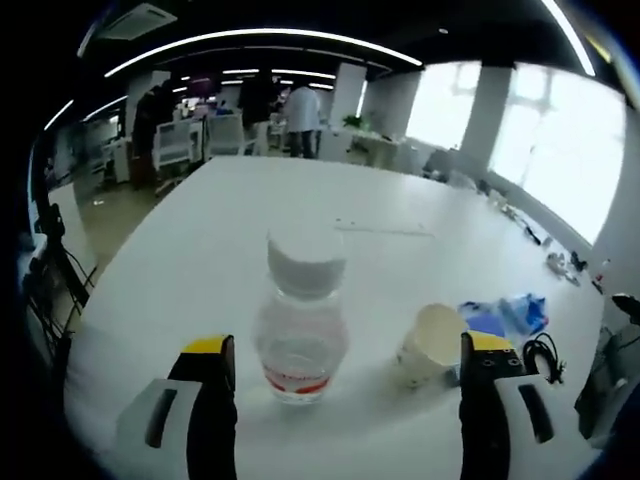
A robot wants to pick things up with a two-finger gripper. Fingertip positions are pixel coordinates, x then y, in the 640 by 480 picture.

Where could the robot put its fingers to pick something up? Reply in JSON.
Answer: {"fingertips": [[241, 304], [359, 316]]}

